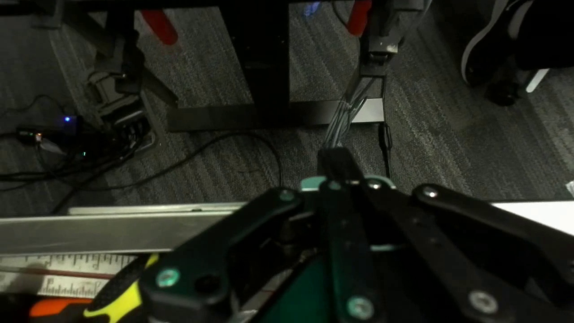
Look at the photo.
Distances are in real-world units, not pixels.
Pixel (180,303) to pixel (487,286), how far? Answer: 6.7cm.
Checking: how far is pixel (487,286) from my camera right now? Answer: 7.1cm.
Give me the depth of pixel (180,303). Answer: 7.4cm.
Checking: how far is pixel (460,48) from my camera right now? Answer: 104.3cm.
